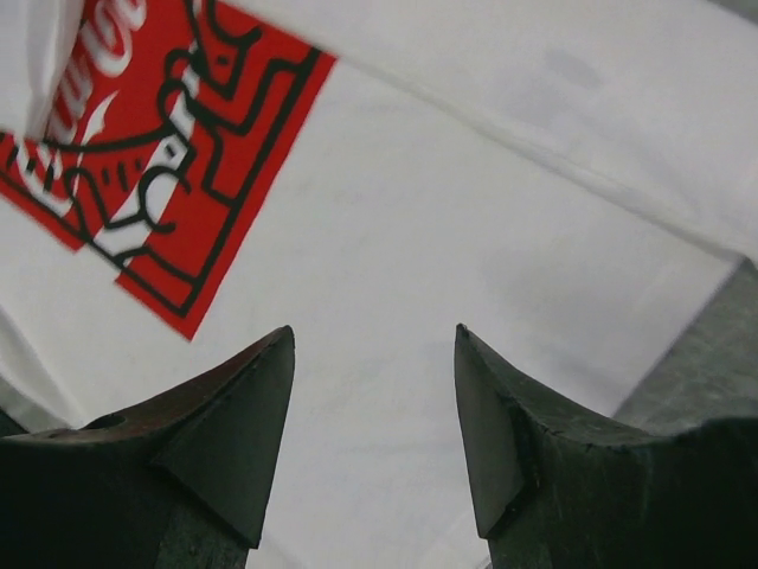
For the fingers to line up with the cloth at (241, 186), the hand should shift 0.083 m to the left.
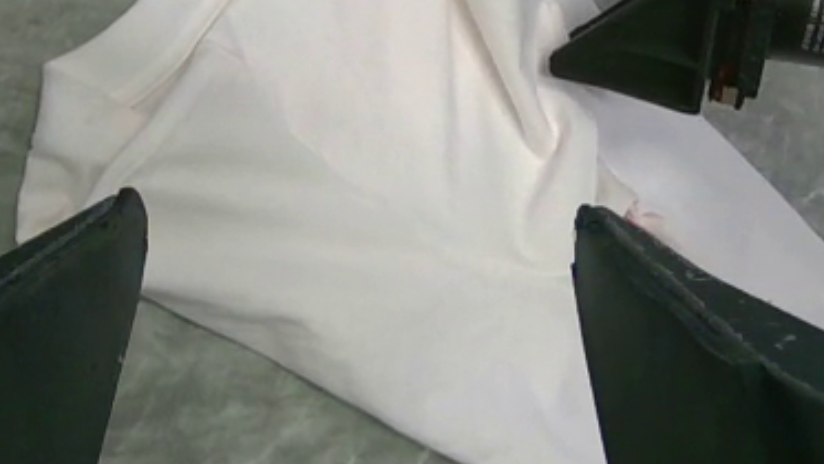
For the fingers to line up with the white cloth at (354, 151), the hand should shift 0.013 m to the left.
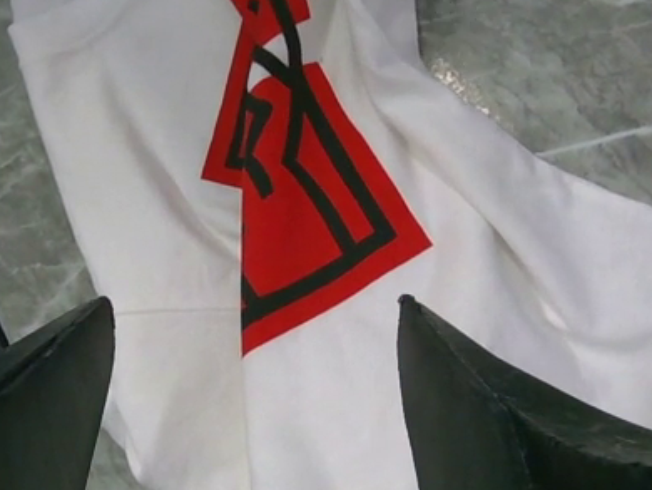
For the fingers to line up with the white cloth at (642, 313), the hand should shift 0.156 m to the right.
